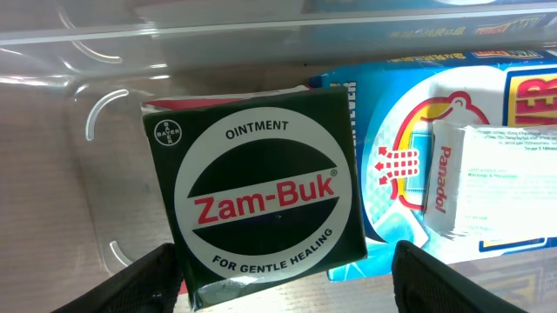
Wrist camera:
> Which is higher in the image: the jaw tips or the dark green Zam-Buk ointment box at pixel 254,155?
the dark green Zam-Buk ointment box at pixel 254,155
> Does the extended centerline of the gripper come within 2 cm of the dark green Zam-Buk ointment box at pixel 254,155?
no
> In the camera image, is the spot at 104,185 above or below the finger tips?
above
